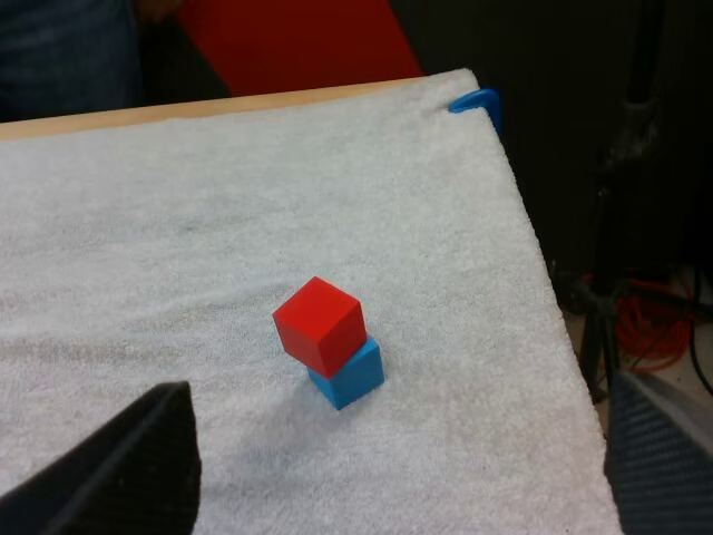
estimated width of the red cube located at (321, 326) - 2.0 inches
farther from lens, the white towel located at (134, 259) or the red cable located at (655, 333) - The red cable
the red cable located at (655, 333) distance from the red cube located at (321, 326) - 41.0 inches
